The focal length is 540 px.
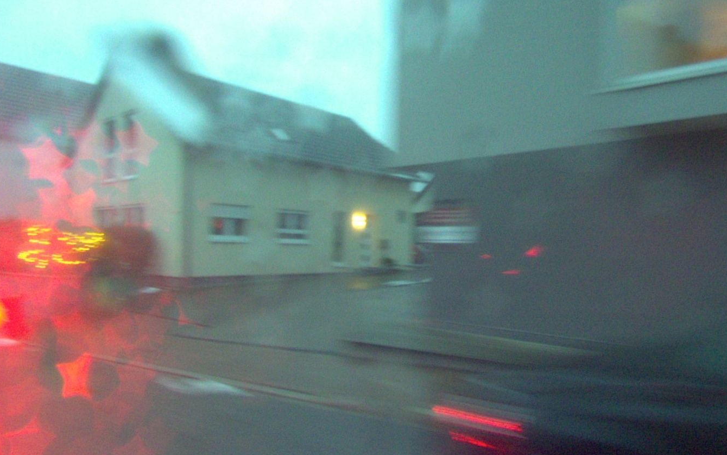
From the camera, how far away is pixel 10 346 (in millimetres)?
10127

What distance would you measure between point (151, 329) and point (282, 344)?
392 cm

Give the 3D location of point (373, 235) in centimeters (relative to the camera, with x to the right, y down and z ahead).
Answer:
(34, 36, 2276)

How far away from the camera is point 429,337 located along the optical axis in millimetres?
7763

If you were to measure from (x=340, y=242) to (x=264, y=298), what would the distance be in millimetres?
7688

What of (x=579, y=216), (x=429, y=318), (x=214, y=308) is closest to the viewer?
(x=579, y=216)

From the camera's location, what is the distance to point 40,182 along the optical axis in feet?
65.9

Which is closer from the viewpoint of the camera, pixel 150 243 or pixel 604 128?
pixel 604 128

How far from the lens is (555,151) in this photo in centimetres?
721

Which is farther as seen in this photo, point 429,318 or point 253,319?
point 253,319

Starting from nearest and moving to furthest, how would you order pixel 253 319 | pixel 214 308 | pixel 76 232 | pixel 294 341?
1. pixel 294 341
2. pixel 253 319
3. pixel 214 308
4. pixel 76 232

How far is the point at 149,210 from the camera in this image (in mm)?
16347

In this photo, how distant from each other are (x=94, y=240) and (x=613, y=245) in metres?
12.7

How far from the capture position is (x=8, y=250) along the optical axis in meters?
14.2

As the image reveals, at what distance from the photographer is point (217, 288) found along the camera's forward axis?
1567cm

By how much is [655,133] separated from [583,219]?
118 centimetres

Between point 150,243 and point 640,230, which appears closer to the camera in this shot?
point 640,230

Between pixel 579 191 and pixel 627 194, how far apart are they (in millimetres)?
517

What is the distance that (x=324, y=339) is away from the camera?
8.87 metres

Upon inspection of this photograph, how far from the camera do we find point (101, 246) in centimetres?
1425

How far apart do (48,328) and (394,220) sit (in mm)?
14632

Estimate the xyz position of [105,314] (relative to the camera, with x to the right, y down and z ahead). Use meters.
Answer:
(-6.68, 2.18, 13.22)

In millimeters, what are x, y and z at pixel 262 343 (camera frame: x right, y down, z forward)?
(-1754, 1952, 9158)
